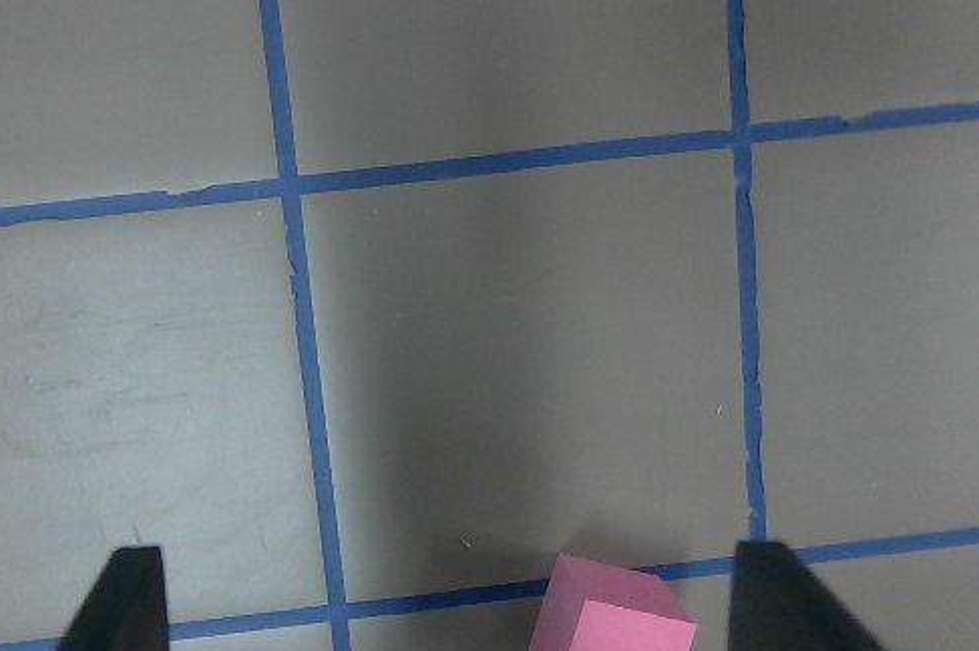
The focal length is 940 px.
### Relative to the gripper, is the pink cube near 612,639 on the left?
no

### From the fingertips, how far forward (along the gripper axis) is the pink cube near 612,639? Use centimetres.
28.6 centimetres.

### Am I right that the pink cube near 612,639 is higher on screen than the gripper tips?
No.

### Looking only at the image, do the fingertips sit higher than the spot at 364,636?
Yes.

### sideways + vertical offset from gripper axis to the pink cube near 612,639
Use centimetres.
Right by 9.9 centimetres, down by 17.7 centimetres.

